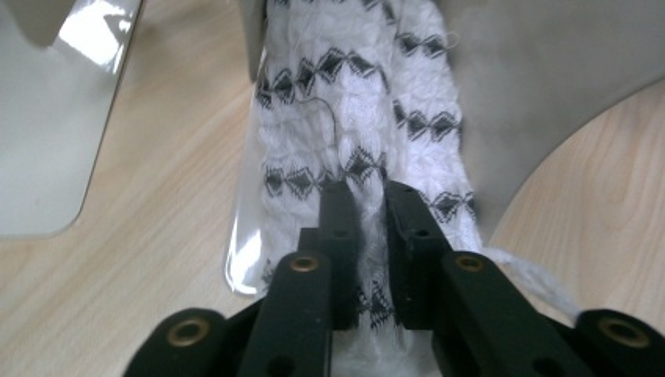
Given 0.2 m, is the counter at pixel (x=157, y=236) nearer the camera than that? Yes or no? yes
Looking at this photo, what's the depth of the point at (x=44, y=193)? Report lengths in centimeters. 12.0 cm
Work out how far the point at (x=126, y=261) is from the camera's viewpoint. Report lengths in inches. 4.5 in
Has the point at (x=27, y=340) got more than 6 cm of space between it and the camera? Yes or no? yes
